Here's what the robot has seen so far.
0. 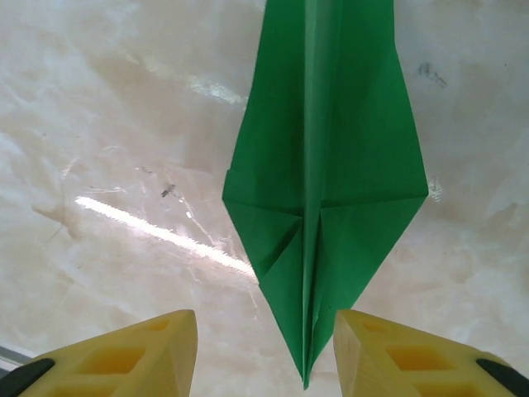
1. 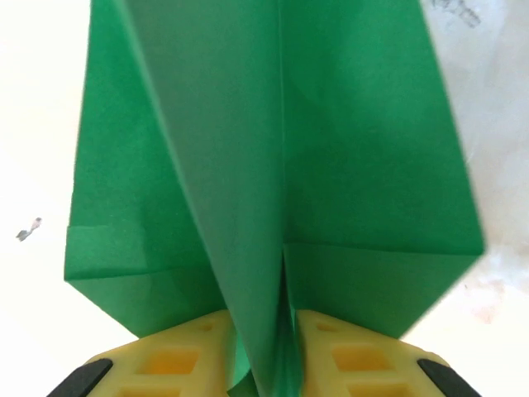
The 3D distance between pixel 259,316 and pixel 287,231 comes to 0.023 m.
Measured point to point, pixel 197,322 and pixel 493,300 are 0.096 m apart.
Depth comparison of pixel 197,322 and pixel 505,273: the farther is pixel 505,273.
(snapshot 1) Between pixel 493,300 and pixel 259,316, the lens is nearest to pixel 259,316.
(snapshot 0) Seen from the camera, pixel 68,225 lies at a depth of 0.162 m.
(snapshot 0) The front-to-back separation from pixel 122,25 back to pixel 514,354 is 0.030 m.
